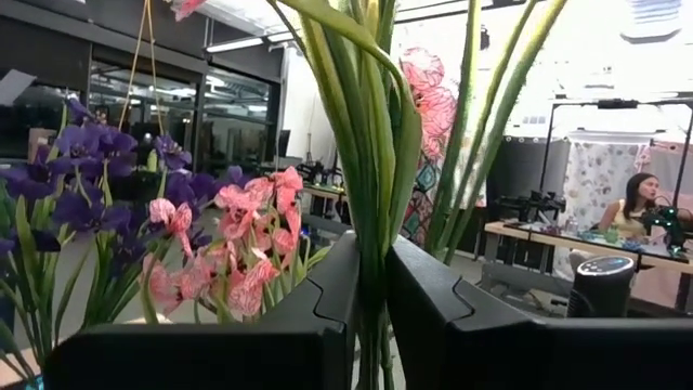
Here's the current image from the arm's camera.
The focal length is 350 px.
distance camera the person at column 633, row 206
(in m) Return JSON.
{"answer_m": 2.640}
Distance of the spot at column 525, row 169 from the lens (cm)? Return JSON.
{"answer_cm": 315.2}
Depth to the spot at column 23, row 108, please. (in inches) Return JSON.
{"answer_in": 138.8}
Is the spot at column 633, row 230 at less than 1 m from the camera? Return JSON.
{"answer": false}
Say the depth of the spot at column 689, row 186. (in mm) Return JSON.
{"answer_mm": 2490}
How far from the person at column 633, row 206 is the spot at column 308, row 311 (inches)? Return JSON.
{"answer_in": 133.9}
